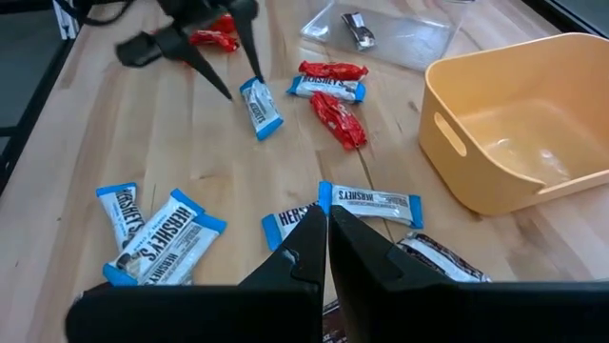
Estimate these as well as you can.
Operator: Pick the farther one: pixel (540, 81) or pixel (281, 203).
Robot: pixel (540, 81)
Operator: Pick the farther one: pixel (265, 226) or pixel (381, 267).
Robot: pixel (265, 226)
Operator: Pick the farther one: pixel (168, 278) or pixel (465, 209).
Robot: pixel (465, 209)
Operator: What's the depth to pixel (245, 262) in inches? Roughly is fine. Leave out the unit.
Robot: 10
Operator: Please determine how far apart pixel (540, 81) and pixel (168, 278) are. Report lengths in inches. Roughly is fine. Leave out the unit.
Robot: 16
